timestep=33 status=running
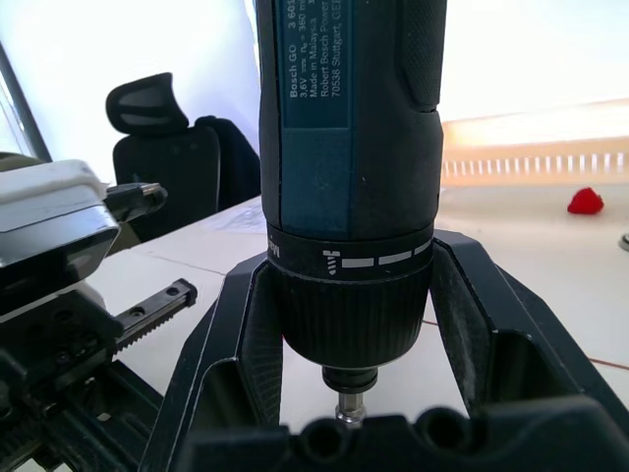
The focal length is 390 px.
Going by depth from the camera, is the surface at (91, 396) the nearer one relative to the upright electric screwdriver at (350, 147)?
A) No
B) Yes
A
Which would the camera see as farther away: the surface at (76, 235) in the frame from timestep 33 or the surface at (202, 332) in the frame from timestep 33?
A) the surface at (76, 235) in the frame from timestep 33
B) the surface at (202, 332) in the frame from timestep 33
A
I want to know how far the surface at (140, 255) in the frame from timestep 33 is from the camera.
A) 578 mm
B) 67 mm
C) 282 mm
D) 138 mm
A
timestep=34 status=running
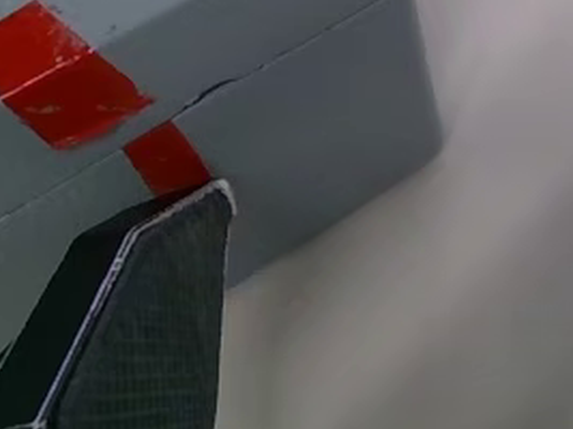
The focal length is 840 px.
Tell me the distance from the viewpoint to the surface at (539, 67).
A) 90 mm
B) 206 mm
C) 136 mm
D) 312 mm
C
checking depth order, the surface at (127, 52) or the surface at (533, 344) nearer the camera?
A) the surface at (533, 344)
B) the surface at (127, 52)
B
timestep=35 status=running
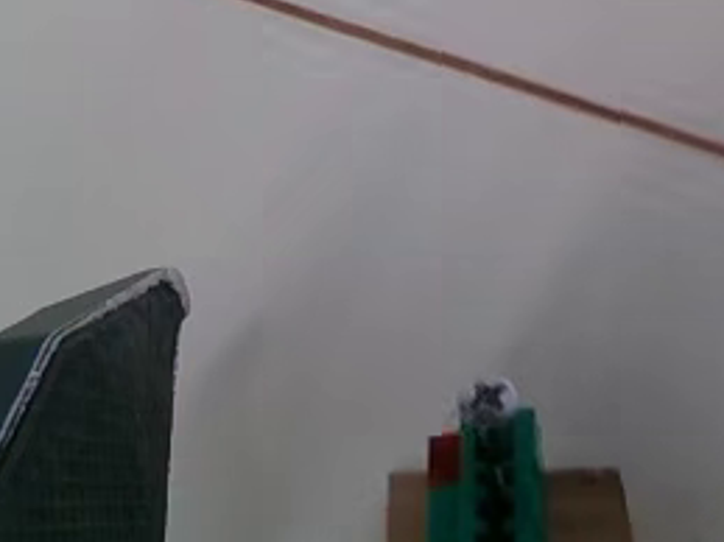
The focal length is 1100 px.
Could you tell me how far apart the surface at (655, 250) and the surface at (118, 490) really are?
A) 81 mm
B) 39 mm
A
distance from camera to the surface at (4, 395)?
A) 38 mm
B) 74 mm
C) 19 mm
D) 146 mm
B
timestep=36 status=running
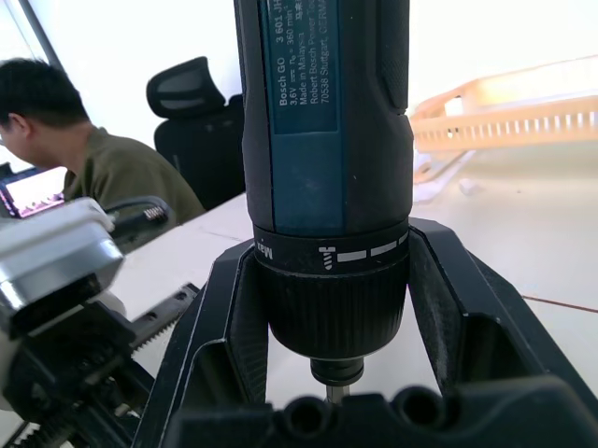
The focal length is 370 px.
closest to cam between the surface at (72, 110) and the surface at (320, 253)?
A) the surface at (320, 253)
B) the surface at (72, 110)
A
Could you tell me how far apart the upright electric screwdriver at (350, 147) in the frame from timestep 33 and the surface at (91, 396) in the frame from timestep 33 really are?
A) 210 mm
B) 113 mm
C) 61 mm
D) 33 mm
B
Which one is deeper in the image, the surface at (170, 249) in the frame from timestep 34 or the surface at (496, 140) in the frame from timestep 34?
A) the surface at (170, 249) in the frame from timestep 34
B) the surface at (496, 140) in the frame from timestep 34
B
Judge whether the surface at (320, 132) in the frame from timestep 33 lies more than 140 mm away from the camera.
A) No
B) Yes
A
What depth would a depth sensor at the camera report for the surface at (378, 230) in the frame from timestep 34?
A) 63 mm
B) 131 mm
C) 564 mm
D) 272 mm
B
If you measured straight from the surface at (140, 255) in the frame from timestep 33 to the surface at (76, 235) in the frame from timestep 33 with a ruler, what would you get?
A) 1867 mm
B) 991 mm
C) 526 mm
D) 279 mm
C
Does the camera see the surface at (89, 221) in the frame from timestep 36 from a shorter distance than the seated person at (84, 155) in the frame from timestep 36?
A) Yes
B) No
A
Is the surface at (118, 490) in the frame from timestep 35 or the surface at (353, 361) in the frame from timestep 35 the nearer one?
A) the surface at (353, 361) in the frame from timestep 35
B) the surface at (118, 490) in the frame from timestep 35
B
